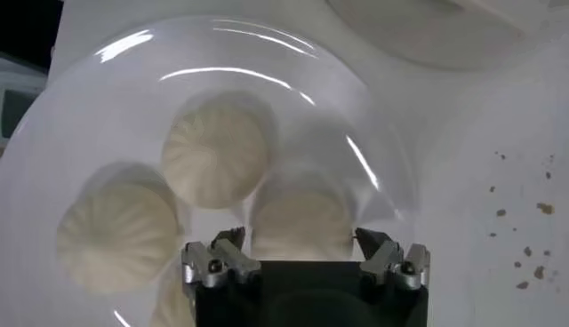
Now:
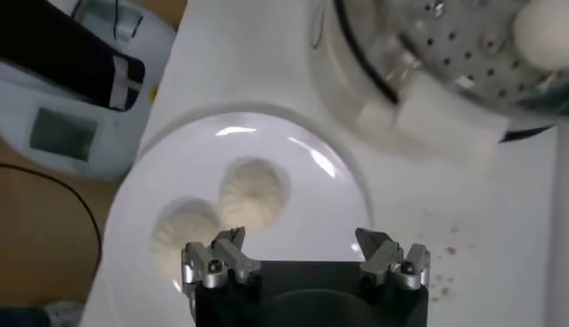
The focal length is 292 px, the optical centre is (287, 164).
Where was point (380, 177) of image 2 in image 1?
[422, 104]
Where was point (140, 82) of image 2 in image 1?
hidden
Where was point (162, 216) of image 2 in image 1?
[86, 194]
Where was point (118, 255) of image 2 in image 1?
[17, 260]
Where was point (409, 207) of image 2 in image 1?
[472, 147]
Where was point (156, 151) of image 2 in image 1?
[57, 92]
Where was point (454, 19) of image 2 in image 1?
out of view
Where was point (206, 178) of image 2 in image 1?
[148, 130]
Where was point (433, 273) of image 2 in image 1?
[518, 245]
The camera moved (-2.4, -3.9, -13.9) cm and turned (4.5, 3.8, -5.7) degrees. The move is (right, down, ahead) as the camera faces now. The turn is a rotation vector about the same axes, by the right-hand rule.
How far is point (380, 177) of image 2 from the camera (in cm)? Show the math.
Same point in image 1: (422, 104)
Lens distortion: small
Without the rotation = (422, 104) rotated by (-4.5, -3.8, 5.7) degrees = (402, 141)
Shift in y = 141 - 177 = -36 px
Pixels from centre = 141 - 164 = -23 px
Depth = (focal length × move down - pixels from centre × move ahead) / shift = (292 × (-3.9) - (-23) × (-13.9)) / (-36) = (-1138.8 - 319.7) / (-36) = -1458.5 / (-36) = 40.5 cm
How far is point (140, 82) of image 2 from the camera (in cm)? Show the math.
Same point in image 1: hidden, so can't triangulate
Depth ≈ 87.8 cm
